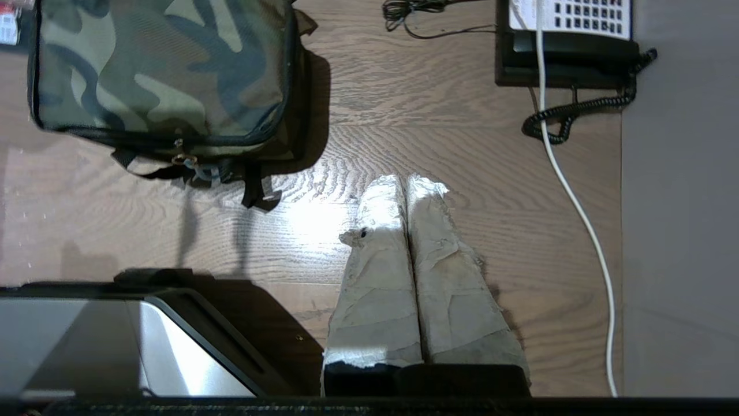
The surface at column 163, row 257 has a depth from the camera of 63 centimeters.
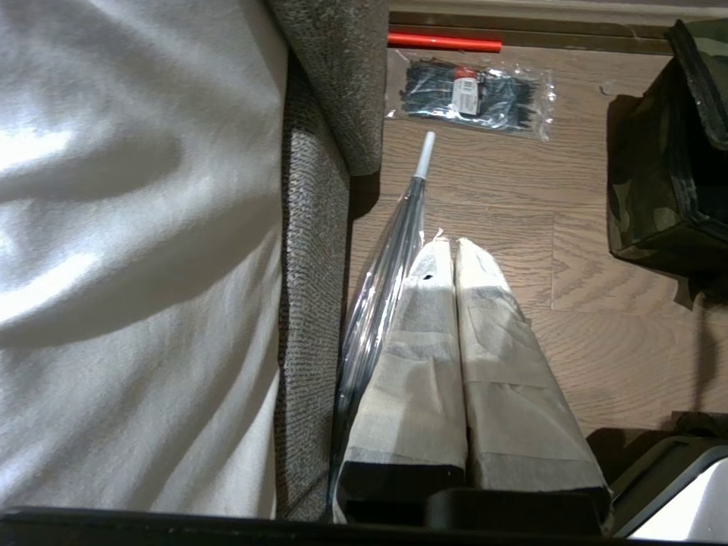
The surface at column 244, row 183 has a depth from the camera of 25 centimeters.
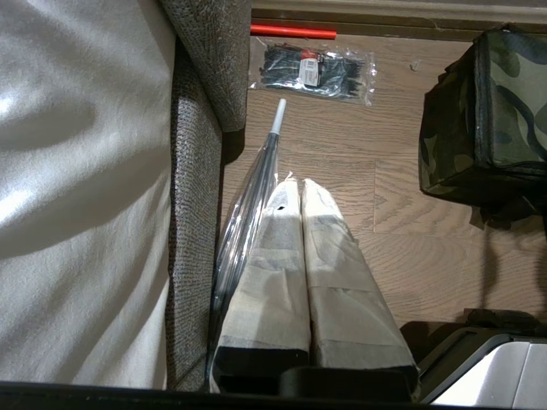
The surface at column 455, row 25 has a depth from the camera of 67 centimeters.
